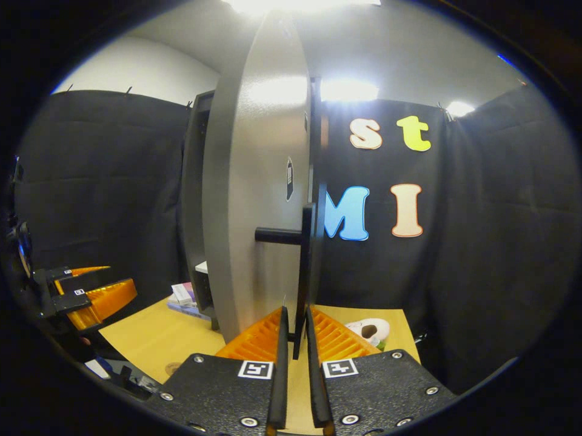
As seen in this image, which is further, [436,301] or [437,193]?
[437,193]

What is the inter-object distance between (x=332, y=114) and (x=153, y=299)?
1649 mm

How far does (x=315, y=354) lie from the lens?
2.63 inches

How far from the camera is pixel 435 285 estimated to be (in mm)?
694

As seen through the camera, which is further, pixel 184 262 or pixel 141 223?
pixel 184 262

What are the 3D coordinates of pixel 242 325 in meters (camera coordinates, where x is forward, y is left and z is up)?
(0.098, 0.030, -0.074)

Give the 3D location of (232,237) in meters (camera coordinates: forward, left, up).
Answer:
(0.089, 0.028, -0.010)

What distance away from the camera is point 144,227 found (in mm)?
831

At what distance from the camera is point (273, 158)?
149 millimetres

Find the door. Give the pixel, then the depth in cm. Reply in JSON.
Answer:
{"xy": [256, 200], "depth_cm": 11.8}

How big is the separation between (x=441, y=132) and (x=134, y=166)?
1753 mm

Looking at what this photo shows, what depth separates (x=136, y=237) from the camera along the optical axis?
788 millimetres

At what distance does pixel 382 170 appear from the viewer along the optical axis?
878 millimetres

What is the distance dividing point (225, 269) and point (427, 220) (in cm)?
99.1

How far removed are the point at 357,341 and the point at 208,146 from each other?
0.132 m

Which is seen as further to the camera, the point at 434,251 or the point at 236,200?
the point at 434,251

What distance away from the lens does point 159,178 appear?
90.4cm

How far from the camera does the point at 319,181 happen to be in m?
0.409

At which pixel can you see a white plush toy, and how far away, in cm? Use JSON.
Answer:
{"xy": [369, 329], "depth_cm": 47.3}
